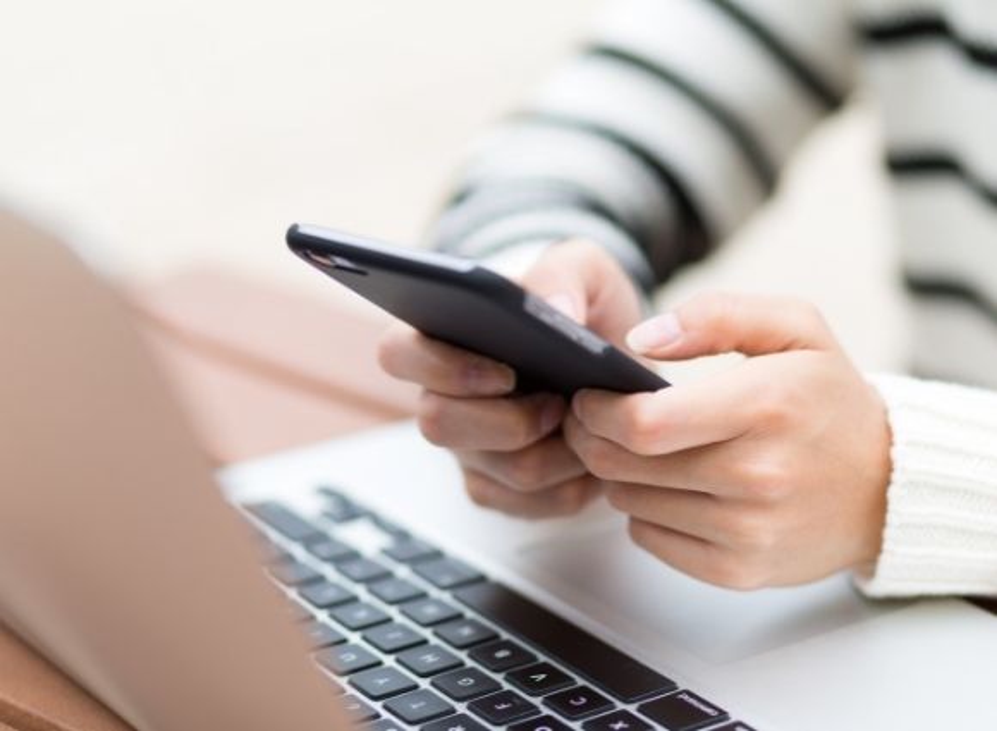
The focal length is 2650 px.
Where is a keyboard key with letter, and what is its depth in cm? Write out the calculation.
Position in the image: (418, 707)
Edge pixels: (385, 707), (452, 707)
Span in the image = 452 - 385 = 67 px
Physical span ≈ 1.9 cm
Depth = focal length * physical span / span in the image = 2650 * 1.9 / 67 = 75.1 cm
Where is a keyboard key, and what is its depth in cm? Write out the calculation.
Position in the image: (566, 642)
Edge pixels: (464, 587), (666, 692)
Span in the image = sqrt((666 - 464)^2 + (692 - 587)^2) = 228 px
Physical span ≈ 6.8 cm
Depth = focal length * physical span / span in the image = 2650 * 6.8 / 228 = 79.0 cm
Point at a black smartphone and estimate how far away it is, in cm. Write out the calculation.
Position in the image: (473, 313)
Edge pixels: (287, 231), (666, 386)
Span in the image = sqrt((666 - 287)^2 + (386 - 231)^2) = 409 px
Physical span ≈ 11.6 cm
Depth = focal length * physical span / span in the image = 2650 * 11.6 / 409 = 75.2 cm
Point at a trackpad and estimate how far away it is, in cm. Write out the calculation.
Position in the image: (688, 599)
Edge pixels: (519, 558), (898, 606)
Span in the image = sqrt((898 - 519)^2 + (606 - 558)^2) = 382 px
Physical span ≈ 12.1 cm
Depth = focal length * physical span / span in the image = 2650 * 12.1 / 382 = 83.9 cm
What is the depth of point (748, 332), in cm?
81.2
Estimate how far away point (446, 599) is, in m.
0.83
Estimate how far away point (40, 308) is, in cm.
61.2
